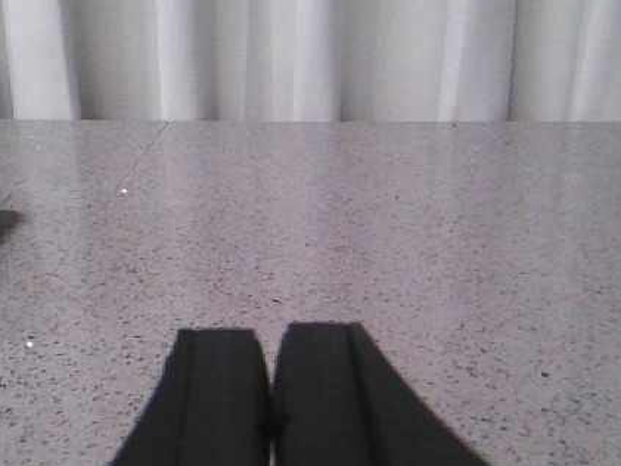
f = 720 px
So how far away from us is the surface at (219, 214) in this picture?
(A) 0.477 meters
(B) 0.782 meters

A

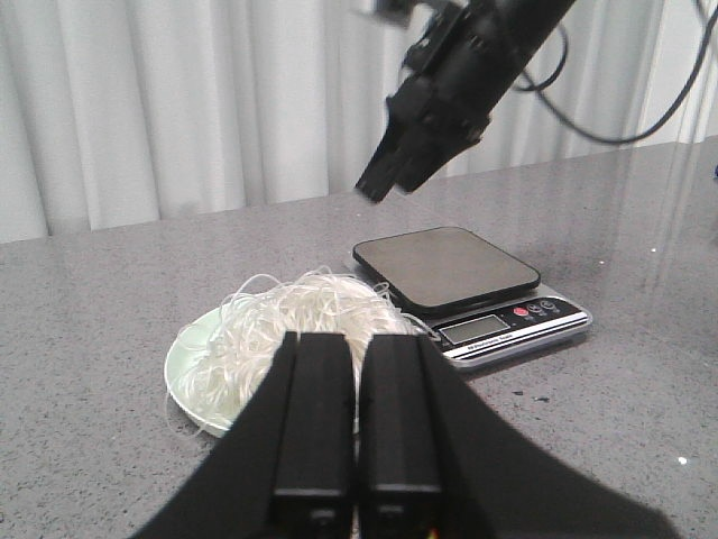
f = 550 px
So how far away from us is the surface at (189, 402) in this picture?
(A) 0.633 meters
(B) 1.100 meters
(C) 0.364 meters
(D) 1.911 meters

C

